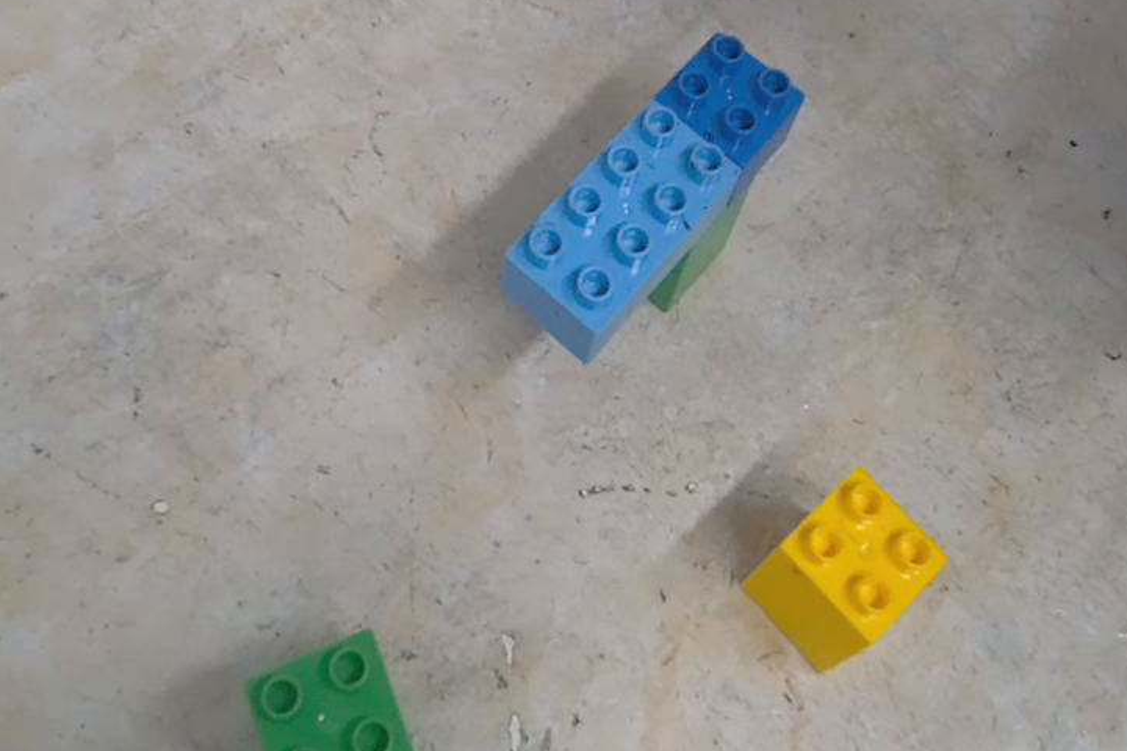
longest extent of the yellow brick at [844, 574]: 44 millimeters
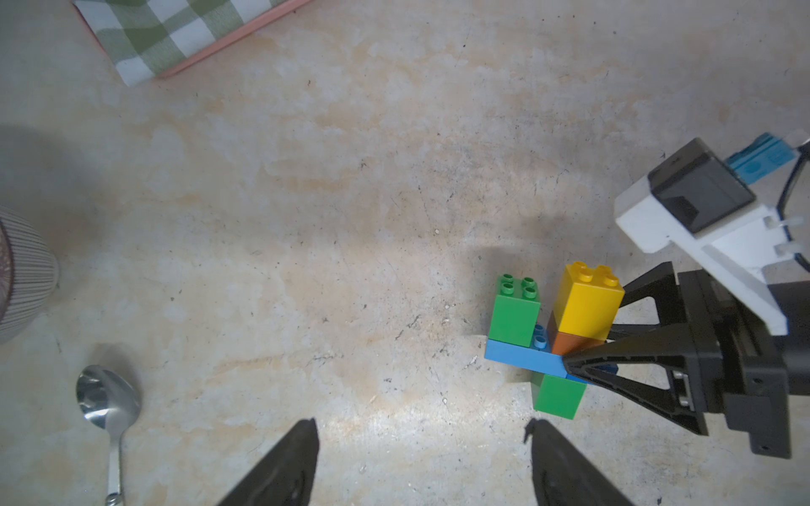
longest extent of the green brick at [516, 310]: 44 millimeters
